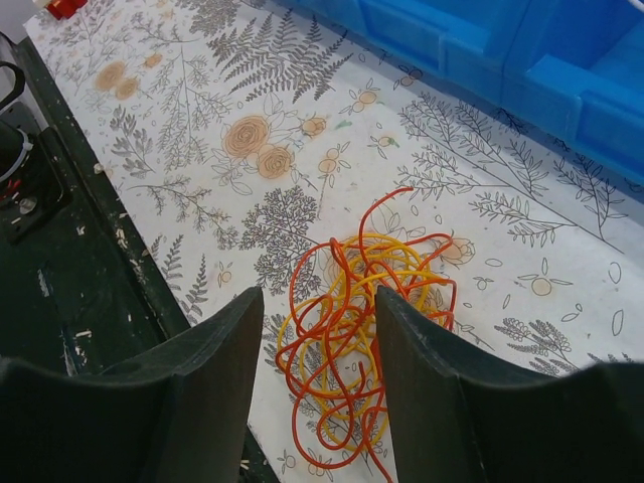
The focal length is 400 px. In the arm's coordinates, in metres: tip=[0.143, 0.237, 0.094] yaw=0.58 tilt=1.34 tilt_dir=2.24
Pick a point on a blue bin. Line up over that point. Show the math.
Blue bin: pixel (591, 85)
Where the gripper would land: (367, 339)
Error right in the picture: about 0.119 m
Error up in the picture: about 0.093 m
Picture right, in the arm's axes = (cos(yaw), sin(yaw)) = (cos(0.58), sin(0.58)) = (0.836, 0.548)
Picture up, in the arm's axes = (-sin(yaw), cos(yaw)) = (-0.548, 0.836)
Move = error right * picture right + error up * picture up = 0.119 * (0.836, 0.548) + 0.093 * (-0.548, 0.836) = (0.049, 0.143) m
New position = tip + move = (0.143, 0.237) + (0.049, 0.143) = (0.192, 0.380) m
Length of the move = sqrt(0.049^2 + 0.143^2) = 0.151 m
Lined up already (within 0.02 m)? 0.151 >= 0.02, so no
